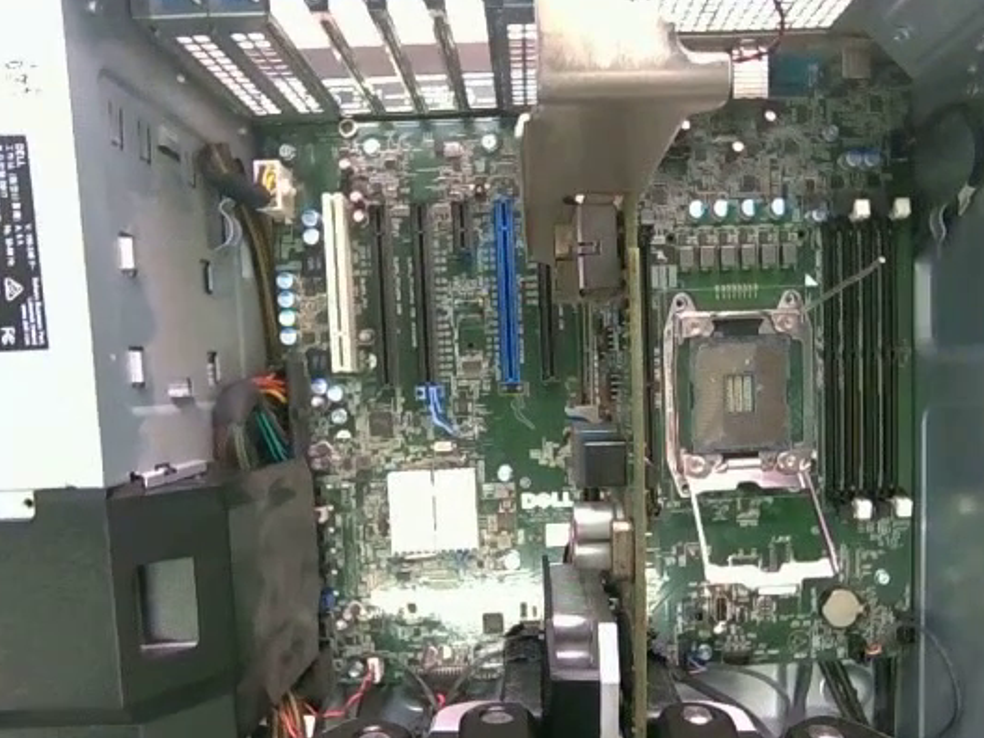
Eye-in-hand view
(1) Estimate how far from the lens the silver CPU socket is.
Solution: Approx. 373 millimeters
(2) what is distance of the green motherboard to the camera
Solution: Approx. 371 millimeters
